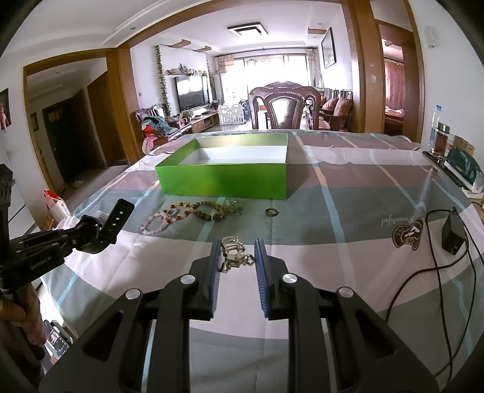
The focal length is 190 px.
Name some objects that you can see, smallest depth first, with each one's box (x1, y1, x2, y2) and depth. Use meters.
- brown ring: [265, 208, 279, 217], 0.312 m
- green box: [155, 133, 288, 199], 0.315 m
- brown beaded bracelet: [191, 201, 227, 222], 0.317 m
- carved wooden chair: [249, 82, 321, 129], 0.996 m
- carved wooden chair: [318, 90, 353, 131], 2.193 m
- carved wooden chair: [135, 108, 153, 126], 2.779 m
- carved wooden chair: [151, 104, 166, 118], 3.329 m
- flat screen television: [175, 76, 209, 112], 4.374 m

